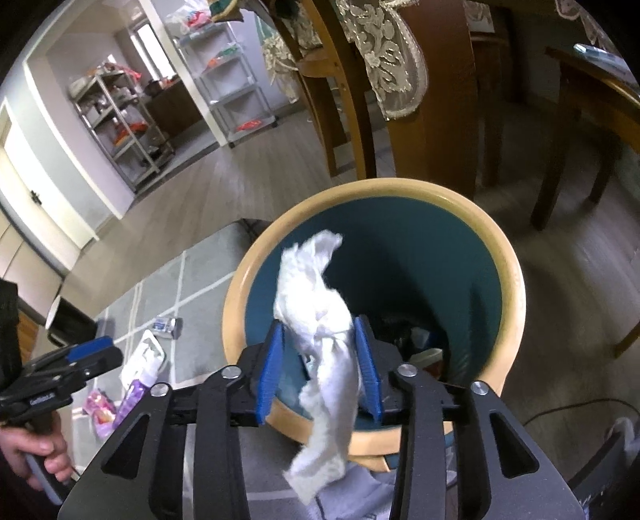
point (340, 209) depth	10.9 in
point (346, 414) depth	3.9 in
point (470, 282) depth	8.7 in
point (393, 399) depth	2.6 in
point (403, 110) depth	9.1 in
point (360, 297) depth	15.4 in
